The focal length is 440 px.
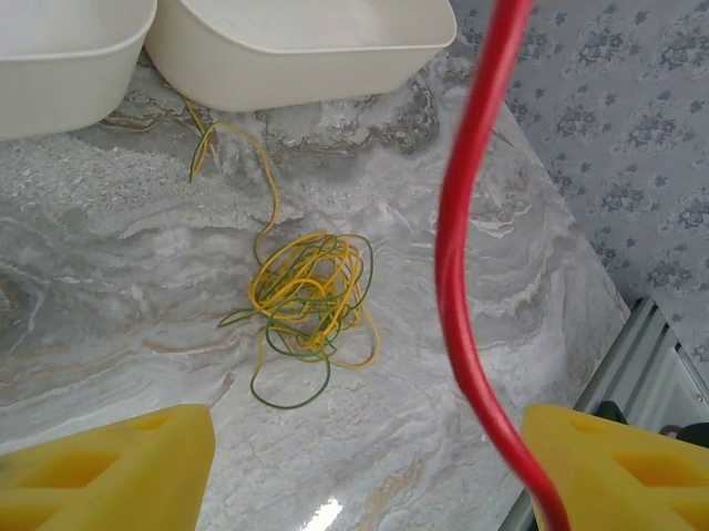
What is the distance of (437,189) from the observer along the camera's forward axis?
40.7 cm

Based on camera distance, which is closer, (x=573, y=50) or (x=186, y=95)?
(x=186, y=95)

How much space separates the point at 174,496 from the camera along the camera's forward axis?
0.077 m

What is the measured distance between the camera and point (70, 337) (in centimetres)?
21.3

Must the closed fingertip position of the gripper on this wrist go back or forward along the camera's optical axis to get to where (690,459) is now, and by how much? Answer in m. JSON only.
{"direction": "back", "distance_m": 0.026}

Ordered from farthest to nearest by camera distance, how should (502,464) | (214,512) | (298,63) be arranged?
(502,464) > (298,63) > (214,512)

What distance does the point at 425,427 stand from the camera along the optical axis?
31.0cm

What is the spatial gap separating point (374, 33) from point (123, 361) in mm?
370

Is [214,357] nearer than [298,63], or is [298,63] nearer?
[214,357]

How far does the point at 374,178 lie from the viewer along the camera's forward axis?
367mm

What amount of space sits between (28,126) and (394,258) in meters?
0.244

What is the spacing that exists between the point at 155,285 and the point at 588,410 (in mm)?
401

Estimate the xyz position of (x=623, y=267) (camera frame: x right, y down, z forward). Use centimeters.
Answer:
(35.9, 0.1, 58.7)

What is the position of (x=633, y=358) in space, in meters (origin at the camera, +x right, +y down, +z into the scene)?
(0.317, 0.108, 0.499)

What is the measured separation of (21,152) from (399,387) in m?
0.268

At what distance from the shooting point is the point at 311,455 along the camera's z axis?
0.259 metres

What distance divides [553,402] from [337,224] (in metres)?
0.258

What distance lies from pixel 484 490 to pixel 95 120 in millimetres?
354

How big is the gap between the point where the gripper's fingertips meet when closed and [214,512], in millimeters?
175

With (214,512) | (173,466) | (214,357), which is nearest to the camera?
(173,466)

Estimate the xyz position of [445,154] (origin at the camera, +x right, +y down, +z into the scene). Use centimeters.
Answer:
(8.6, -11.2, 43.3)

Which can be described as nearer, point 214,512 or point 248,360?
point 214,512

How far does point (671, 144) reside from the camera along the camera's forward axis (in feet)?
1.634

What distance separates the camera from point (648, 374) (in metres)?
0.504

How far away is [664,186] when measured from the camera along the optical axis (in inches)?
20.45

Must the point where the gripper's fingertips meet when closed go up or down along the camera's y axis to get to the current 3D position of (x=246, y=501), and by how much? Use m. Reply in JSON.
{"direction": "down", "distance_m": 0.091}

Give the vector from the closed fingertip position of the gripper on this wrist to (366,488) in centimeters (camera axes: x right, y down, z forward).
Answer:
(0.3, 10.4, 17.7)
